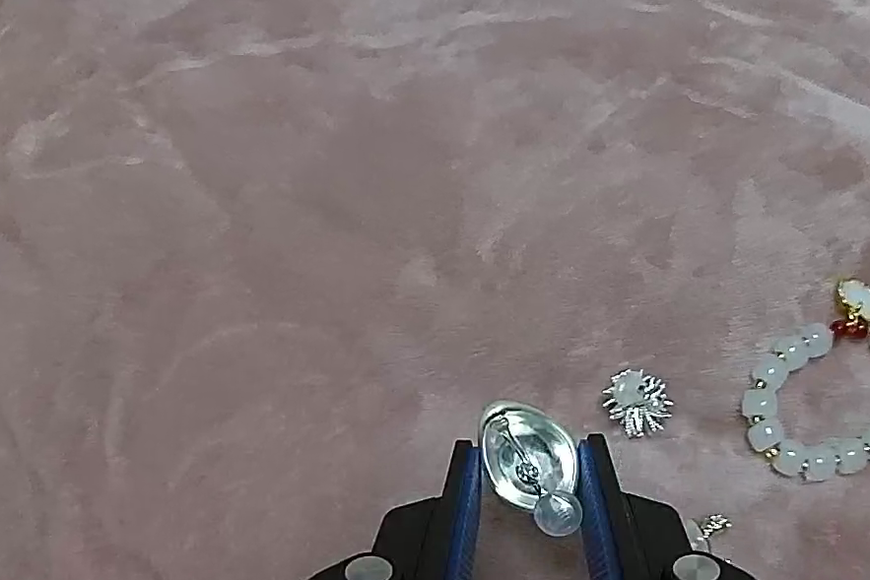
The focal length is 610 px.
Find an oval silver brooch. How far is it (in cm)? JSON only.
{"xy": [519, 466], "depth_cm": 11.6}
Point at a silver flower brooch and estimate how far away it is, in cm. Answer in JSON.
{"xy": [637, 404], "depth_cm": 16.1}
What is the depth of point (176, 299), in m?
0.180
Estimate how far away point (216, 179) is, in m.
0.206
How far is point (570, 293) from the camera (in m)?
0.180
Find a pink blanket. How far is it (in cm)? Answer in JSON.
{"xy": [416, 121], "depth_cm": 22.1}
